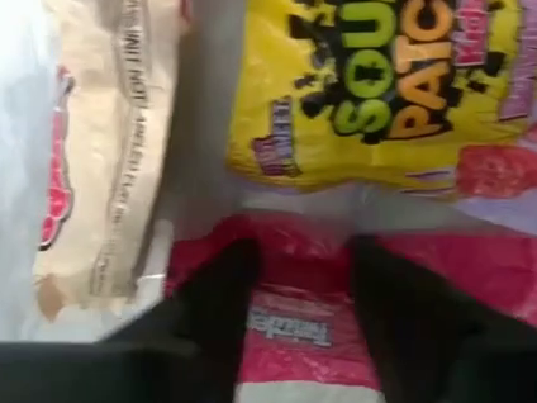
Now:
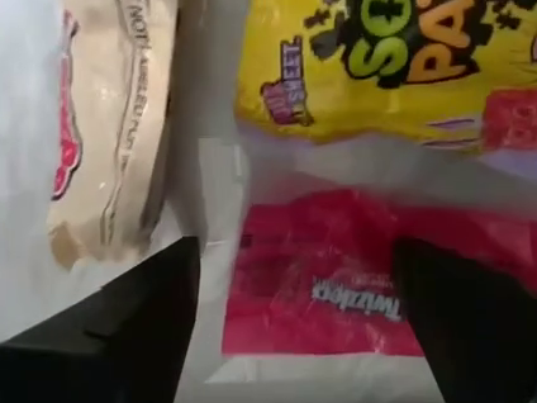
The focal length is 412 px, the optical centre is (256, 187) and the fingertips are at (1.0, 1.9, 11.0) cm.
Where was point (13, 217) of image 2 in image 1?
out of view
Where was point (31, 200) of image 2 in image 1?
[14, 245]
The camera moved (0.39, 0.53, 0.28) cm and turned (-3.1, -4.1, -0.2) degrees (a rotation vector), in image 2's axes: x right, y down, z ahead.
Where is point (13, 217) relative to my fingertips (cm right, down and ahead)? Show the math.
Match in image 1: out of view, so can't triangulate
Depth by eye ≈ 10.2 cm
Right of the camera = (x − centre x) × depth / focal length = (13 − 256) × 10.2 / 412 = -6.0 cm
Down from the camera = (y − centre y) × depth / focal length = (217 − 187) × 10.2 / 412 = 0.7 cm
Offset = (right, down, depth) − fingertips = (-6.0, 0.7, 10.2) − (1.0, 1.9, 11.0) = (-7.0, -1.2, -0.8) cm
Between the fingers? no
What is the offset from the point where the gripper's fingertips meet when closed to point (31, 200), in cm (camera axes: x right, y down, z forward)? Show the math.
Match in image 1: (14, 245)
Lens distortion: small
With the camera's turn undone = (14, 245) rotated by (3.1, 4.1, 0.2) degrees = (53, 220)
Parallax in x = 53 − 31 = 22 px
Pixels from centre = 53 − 256 = -203 px
Depth = (focal length × move right − pixels from centre × move ahead) / parallax = (412 × 0.39 − (-203) × 0.28) / 22 = (160.68 − (-56.84)) / 22 = 217.52 / 22 = 9.9 cm
Right of the camera = (x − centre x) × depth / focal length = (31 − 256) × 9.9 / 412 = -5.4 cm
Down from the camera = (y − centre y) × depth / focal length = (200 − 187) × 9.9 / 412 = 0.3 cm
Offset = (right, down, depth) − fingertips = (-5.4, 0.3, 9.9) − (1.0, 1.9, 11.0) = (-6.4, -1.6, -1.1) cm
Between the fingers? no
